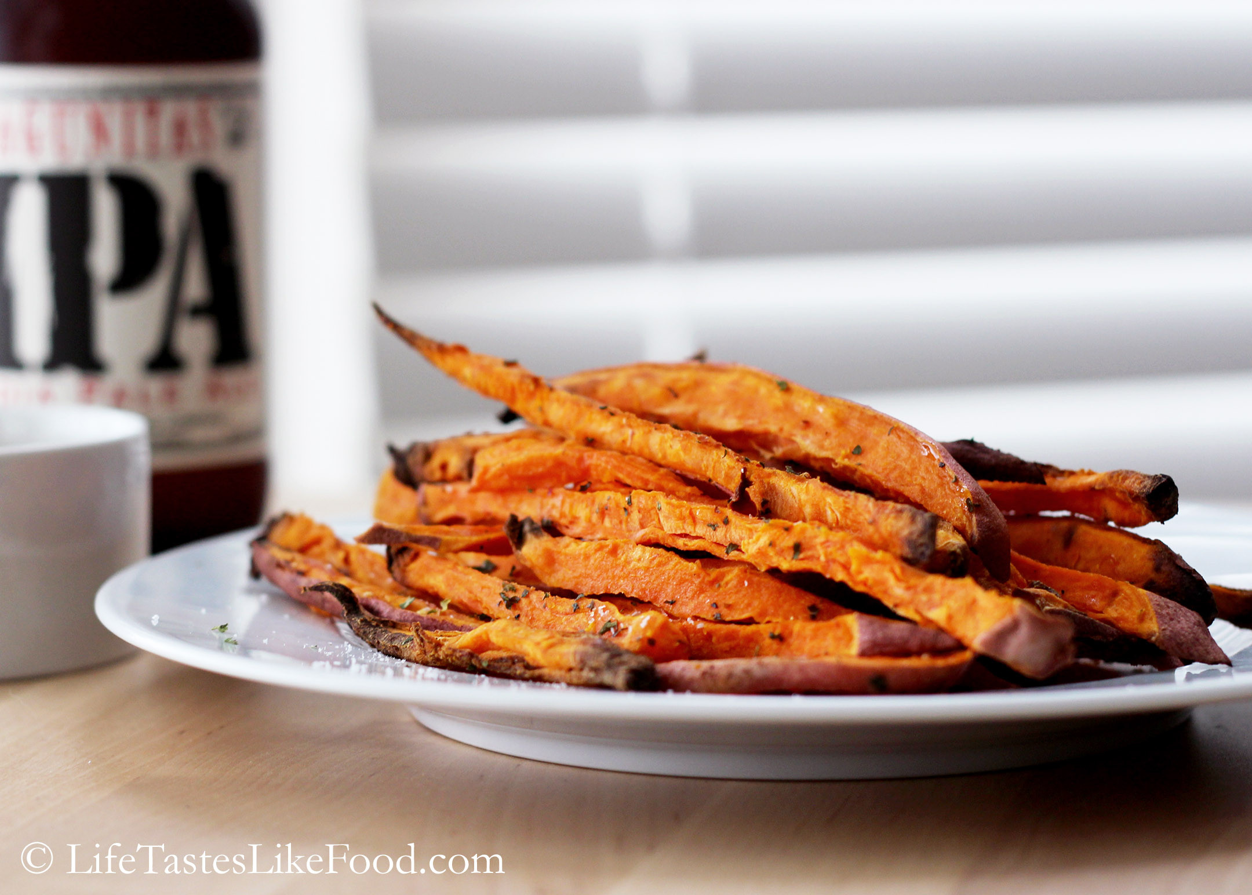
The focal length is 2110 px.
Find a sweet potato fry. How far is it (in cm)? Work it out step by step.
Pixel: (803, 555)
Edge pixels: (427, 484), (1068, 640)
Size in the image = sqrt((1068 - 427)^2 + (640 - 484)^2) = 660 px
Real size ≈ 11.3 cm
Depth = focal length * real size / size in the image = 2110 * 11.3 / 660 = 36.1 cm
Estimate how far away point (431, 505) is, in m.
0.444
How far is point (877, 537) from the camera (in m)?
0.365
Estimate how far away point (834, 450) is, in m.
0.393
